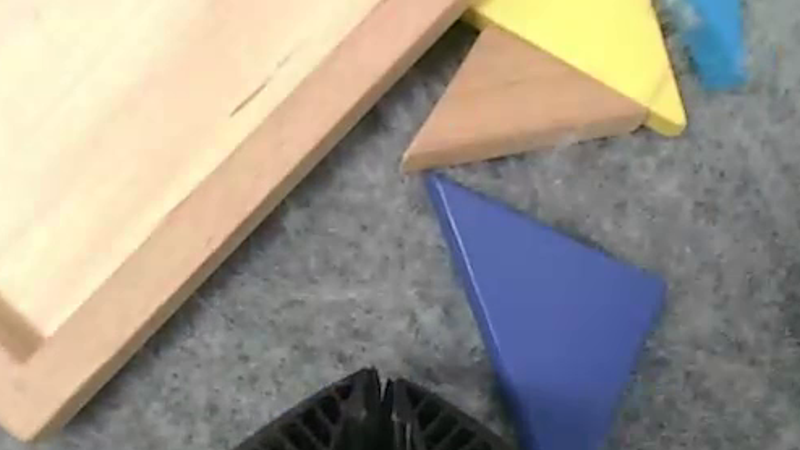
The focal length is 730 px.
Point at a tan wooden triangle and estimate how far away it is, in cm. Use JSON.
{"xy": [514, 109], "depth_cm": 13.3}
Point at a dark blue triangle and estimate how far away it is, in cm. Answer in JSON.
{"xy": [553, 316], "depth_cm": 13.1}
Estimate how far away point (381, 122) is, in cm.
13.9
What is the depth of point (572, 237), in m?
0.141
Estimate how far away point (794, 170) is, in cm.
14.9
